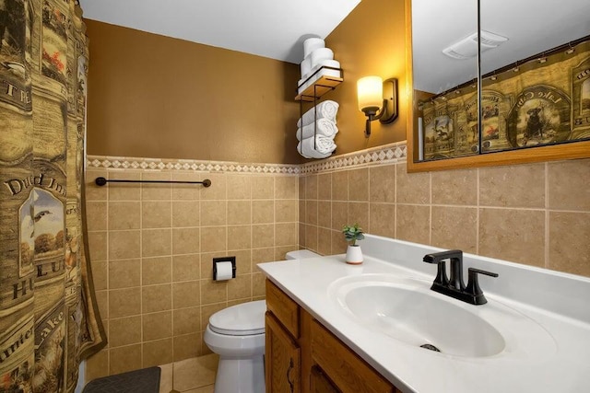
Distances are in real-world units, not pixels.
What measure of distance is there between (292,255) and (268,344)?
738mm

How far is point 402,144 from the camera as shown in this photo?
1.15 meters

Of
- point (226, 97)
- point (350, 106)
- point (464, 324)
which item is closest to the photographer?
point (464, 324)

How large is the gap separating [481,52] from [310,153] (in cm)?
100

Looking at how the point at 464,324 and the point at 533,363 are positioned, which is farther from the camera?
the point at 464,324

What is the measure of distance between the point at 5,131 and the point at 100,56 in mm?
1391

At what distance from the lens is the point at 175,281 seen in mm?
1745

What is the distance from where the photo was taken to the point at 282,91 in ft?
6.69

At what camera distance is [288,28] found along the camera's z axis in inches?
65.6

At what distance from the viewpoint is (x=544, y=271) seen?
70 centimetres

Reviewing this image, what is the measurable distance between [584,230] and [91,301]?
2.11 meters

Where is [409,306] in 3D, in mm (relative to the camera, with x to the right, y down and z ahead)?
(389, 372, 898)

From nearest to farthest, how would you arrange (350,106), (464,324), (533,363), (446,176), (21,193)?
(533,363) < (21,193) < (464,324) < (446,176) < (350,106)

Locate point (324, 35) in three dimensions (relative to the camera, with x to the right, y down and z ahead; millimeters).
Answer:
(192, -1069, 1754)

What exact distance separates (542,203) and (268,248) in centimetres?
159

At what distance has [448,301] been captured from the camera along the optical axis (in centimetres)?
79

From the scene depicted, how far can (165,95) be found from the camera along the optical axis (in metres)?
1.74

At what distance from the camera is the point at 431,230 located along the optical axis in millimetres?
1017

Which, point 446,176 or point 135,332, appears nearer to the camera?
point 446,176

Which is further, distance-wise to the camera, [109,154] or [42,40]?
[109,154]

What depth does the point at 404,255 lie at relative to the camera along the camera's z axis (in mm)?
1103

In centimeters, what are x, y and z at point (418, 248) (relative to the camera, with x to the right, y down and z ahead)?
(49, 21, 104)

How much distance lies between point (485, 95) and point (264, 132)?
143 centimetres
